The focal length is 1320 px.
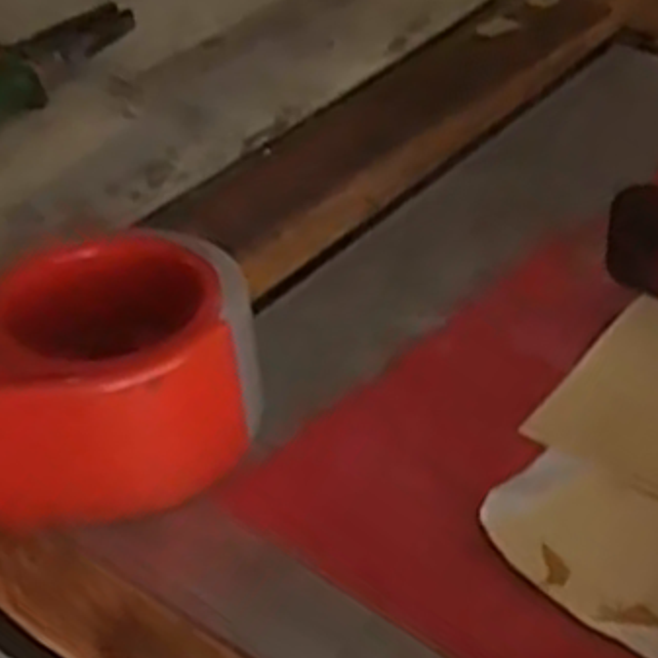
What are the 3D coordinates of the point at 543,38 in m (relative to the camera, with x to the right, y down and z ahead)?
(0.111, -0.149, 0.691)

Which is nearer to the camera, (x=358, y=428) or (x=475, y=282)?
(x=358, y=428)

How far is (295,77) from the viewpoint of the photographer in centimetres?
67.1

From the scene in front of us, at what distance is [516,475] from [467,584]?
0.049 m

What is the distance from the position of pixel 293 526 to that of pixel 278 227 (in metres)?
0.182

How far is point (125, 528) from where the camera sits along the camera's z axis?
0.438 metres

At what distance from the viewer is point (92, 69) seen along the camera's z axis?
0.685m

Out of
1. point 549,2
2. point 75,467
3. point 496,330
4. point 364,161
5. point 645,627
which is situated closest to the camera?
point 645,627

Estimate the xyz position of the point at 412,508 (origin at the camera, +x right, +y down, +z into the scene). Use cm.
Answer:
(2.8, 5.9, 43.1)

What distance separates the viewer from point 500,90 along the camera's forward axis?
25.73 inches

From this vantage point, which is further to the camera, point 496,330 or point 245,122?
point 245,122

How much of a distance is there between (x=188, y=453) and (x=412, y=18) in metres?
0.351

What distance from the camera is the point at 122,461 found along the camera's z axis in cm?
43.2

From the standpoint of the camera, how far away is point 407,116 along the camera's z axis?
63.5cm

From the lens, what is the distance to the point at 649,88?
642mm

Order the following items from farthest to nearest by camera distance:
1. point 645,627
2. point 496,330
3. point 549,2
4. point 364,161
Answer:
1. point 549,2
2. point 364,161
3. point 496,330
4. point 645,627

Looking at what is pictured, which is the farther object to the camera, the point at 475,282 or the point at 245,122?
the point at 245,122

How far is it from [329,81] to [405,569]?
32.4 centimetres

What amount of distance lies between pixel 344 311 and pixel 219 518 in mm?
122

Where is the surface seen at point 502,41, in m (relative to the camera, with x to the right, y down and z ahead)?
(0.090, -0.147, 0.692)

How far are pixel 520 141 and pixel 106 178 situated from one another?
0.191m

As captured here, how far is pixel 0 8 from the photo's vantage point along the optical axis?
784 mm

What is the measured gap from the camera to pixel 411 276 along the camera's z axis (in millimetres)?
539
